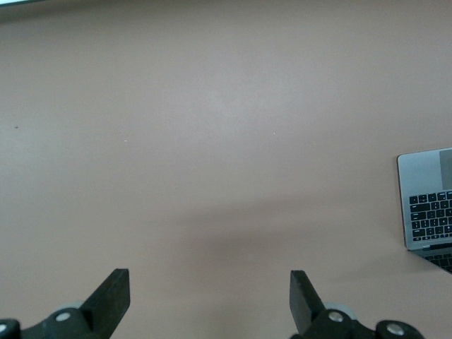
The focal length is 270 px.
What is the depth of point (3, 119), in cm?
62.2
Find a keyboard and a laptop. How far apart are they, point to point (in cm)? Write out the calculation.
Keyboard: pixel (431, 208), depth ≈ 58.0 cm
Laptop: pixel (424, 171), depth ≈ 57.3 cm
Difference across the image ≈ 8.2 cm
Depth difference = 58.0 − 57.3 = 0.7 cm
Distance = √(difference across the image² + depth difference²) = √(8.2² + 0.7²) = 8.2 cm
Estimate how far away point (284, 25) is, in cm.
56.6
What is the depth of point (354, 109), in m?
0.574
